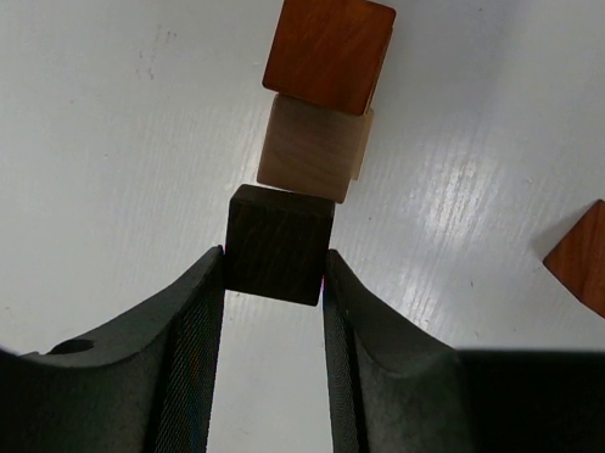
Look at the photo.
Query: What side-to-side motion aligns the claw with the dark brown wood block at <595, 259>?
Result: 14.4 cm right
